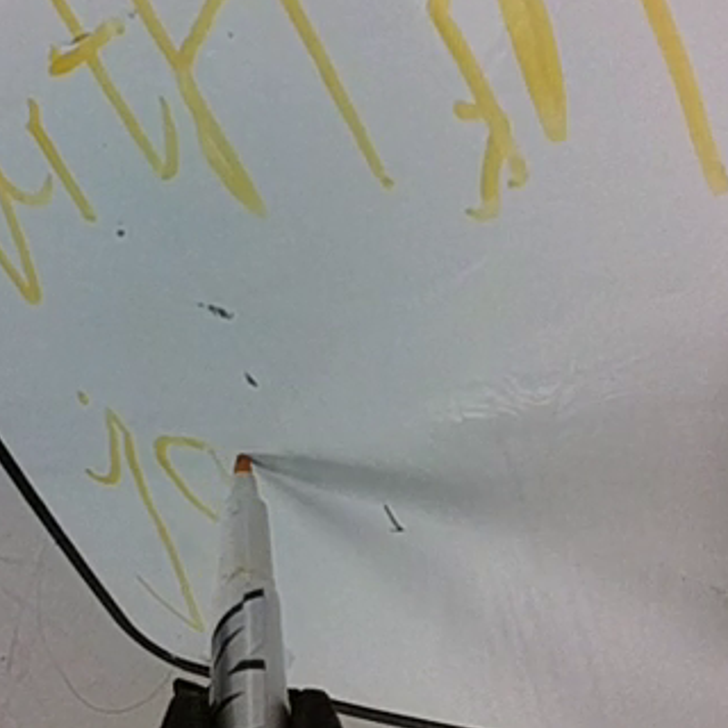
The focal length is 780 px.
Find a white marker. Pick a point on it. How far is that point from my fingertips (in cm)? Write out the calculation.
Where the fingertips would meet: pixel (271, 718), depth: about 9.4 cm
White marker: pixel (242, 642), depth: about 10.1 cm
Forward = object depth - fingertip depth = 10.1 - 9.4 = 0.7 cm
Right of the fingertips: about -0.4 cm
Down from the fingertips: about -0.8 cm
Total distance = sqrt(forward^2 + right^2 + down^2) = sqrt(0.7^2 + (-0.4)^2 + (-0.8)^2) = 1.1 cm
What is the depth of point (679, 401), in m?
0.097
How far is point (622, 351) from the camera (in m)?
0.098
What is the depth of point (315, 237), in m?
0.110
